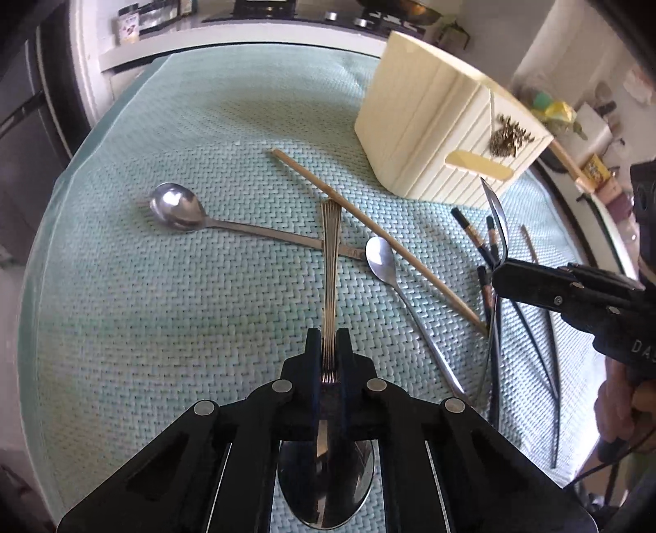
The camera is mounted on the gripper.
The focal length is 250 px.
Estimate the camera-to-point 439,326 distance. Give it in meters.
It's about 0.169 meters away.
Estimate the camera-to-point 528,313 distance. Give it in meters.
It's about 0.199 meters away.
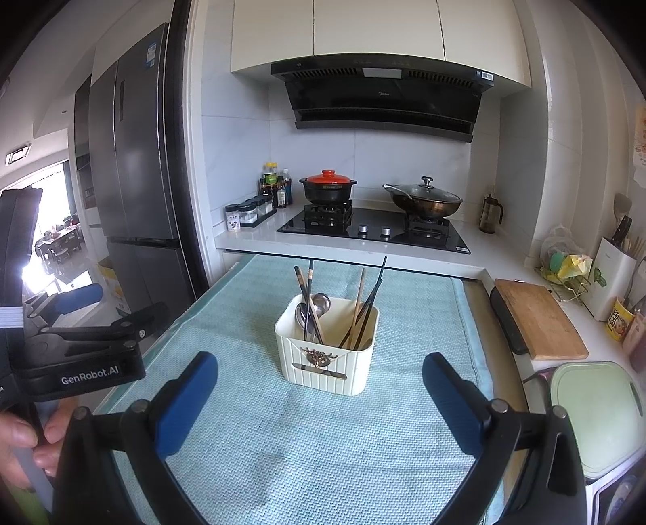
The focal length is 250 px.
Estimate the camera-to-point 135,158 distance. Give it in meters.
It's about 0.806 meters away.
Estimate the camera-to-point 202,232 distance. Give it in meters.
It's about 0.894 meters away.
